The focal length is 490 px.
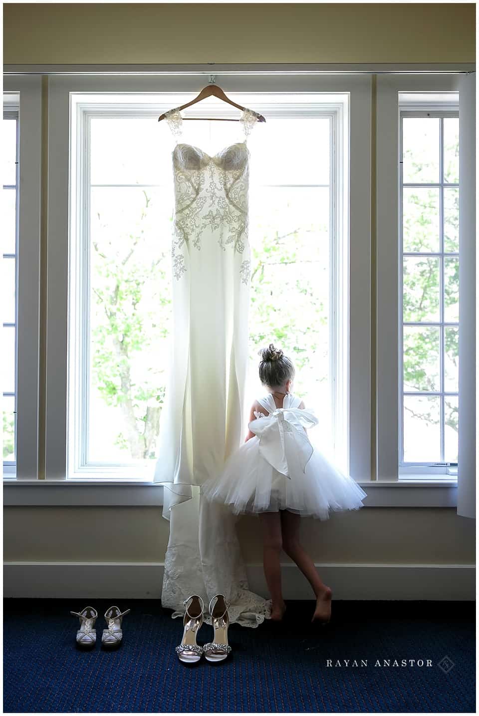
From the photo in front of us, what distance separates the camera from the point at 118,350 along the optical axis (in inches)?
100

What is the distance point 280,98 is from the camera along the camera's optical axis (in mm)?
2396

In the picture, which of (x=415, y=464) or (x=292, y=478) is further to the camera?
(x=415, y=464)

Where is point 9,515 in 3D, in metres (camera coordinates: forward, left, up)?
(2.35, 1.11, -0.76)

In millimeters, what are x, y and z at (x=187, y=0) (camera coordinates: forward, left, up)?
(2150, 230, 1573)

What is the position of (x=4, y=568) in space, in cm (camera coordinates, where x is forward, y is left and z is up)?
(232, 112, -100)

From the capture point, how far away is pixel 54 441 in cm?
236

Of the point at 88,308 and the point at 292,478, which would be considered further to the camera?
the point at 88,308

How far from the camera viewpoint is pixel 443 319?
249 cm

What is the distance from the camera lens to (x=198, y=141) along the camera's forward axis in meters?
2.43

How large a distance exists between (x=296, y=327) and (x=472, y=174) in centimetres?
108

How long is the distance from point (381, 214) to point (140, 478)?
5.71 ft

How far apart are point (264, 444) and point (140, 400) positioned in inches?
31.6

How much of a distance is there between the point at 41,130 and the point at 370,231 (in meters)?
1.67

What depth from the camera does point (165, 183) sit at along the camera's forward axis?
253cm

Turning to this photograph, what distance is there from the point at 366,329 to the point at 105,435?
1432 mm

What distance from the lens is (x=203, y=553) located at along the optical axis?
214cm

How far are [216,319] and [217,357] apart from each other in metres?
0.17

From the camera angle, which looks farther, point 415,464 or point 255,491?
point 415,464

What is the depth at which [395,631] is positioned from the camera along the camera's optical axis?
2047mm

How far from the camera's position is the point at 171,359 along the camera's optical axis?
2209 millimetres
